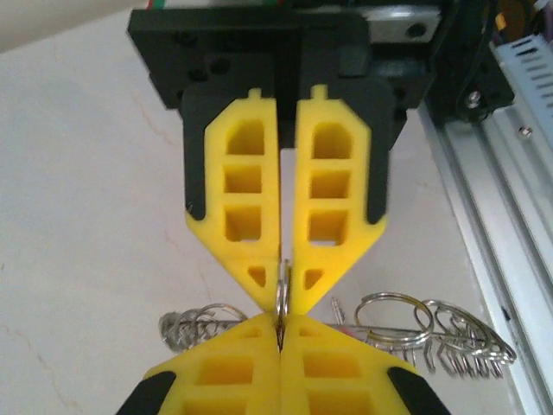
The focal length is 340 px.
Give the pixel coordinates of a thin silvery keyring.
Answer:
(282, 296)

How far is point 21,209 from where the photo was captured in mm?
414

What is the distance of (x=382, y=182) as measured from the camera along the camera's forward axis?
92 millimetres

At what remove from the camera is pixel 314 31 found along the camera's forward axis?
0.10 meters

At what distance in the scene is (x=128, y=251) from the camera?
0.35 metres

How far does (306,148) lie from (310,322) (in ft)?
0.15

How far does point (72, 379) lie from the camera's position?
30.6 centimetres

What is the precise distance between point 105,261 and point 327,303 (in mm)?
231

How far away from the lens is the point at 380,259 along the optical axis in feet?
0.91

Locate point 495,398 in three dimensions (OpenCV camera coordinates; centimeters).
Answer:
(14.5, 12.7, 22.3)

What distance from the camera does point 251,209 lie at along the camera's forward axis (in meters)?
0.10

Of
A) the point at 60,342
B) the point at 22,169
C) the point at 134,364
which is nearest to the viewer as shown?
the point at 134,364

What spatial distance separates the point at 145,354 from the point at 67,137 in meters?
0.31

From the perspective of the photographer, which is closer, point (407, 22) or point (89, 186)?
point (407, 22)

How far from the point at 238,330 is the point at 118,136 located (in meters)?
0.41

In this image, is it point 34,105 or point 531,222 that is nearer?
point 531,222

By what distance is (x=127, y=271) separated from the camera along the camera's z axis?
337 millimetres

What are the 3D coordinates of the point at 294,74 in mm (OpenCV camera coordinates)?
(6, -43, 110)
